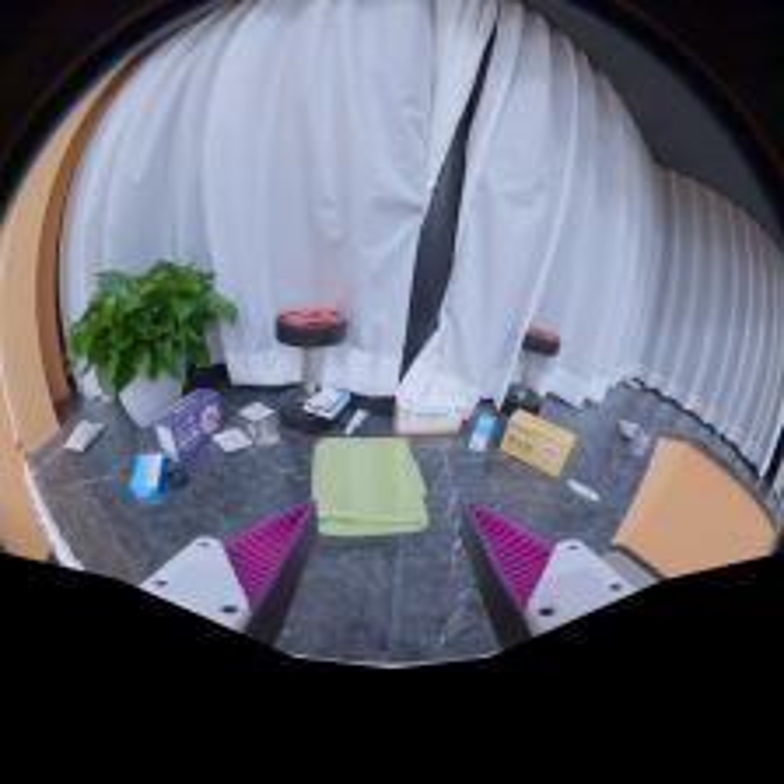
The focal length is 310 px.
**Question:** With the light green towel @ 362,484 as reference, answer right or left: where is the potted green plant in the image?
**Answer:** left

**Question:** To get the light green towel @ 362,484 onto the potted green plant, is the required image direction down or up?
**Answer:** up

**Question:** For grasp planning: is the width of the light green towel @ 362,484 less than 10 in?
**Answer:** yes

